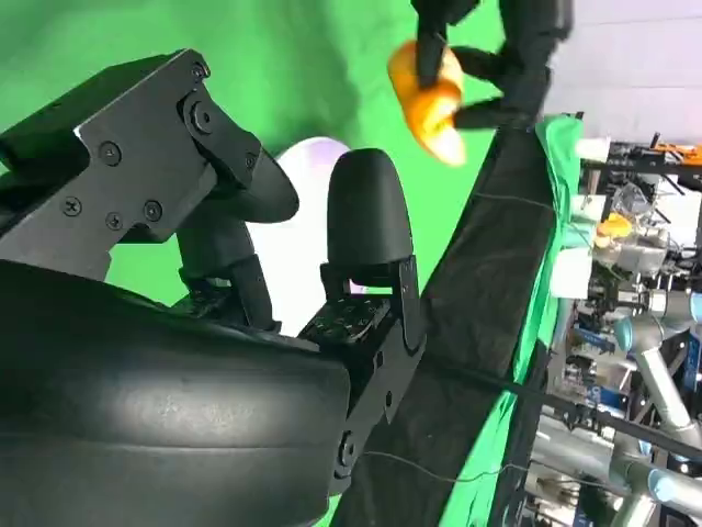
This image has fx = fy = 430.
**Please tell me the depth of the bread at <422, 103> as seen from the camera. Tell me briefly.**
308 mm from the camera.

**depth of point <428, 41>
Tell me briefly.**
That's 286 mm.

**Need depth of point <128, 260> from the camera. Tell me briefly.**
It's about 228 mm away.

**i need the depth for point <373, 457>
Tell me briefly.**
Maybe 792 mm.

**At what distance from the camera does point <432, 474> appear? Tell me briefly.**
Somewhere near 738 mm.

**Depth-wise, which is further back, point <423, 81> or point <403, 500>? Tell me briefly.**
Farther: point <403, 500>

